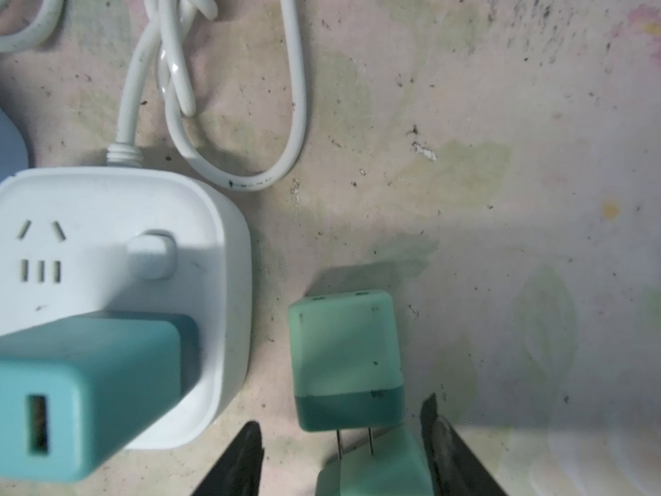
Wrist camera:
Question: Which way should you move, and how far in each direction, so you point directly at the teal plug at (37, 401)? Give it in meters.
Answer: Centering the claw on the teal plug at (37, 401) means moving it 0.07 meters left and 0.03 meters up.

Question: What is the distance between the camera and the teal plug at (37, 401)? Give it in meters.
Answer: The distance from the camera to the teal plug at (37, 401) is 0.07 meters.

